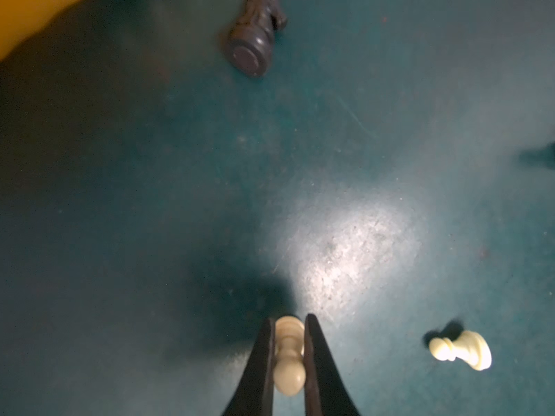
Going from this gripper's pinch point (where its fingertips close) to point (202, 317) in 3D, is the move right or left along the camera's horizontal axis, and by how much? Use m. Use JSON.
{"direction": "left", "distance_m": 0.036}

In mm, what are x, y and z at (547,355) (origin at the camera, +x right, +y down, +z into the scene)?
(156, 80, 128)

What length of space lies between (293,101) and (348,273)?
0.246 ft

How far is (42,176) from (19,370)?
69 mm

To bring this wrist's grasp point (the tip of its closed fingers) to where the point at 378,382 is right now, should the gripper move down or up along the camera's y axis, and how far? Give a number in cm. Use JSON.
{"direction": "down", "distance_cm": 3.2}

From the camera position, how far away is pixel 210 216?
96 mm

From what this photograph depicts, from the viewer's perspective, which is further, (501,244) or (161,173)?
(501,244)

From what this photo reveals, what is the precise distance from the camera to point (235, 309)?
101mm

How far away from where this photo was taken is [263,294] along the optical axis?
10.2cm

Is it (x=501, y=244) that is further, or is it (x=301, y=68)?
(x=501, y=244)

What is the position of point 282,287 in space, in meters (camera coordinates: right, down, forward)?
(0.002, 0.033, 0.103)

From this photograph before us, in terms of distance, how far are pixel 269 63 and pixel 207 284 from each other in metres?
0.086

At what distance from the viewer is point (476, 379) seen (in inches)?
4.83

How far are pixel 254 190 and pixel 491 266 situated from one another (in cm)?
12.8

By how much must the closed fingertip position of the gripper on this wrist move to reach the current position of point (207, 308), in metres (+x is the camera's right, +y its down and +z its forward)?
(-0.034, -0.009, 0.004)

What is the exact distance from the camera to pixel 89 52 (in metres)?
0.085

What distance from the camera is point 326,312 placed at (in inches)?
4.21

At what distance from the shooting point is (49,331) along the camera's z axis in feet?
0.305

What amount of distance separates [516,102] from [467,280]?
8.8cm

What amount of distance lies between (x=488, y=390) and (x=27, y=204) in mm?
230

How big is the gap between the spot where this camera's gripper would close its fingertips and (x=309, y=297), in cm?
1.7

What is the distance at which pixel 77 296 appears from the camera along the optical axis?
0.305 feet

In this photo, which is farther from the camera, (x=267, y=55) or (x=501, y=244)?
(x=501, y=244)

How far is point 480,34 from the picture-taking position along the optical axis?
104 millimetres

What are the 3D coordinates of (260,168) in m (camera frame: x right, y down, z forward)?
(-0.007, -0.015, 0.097)
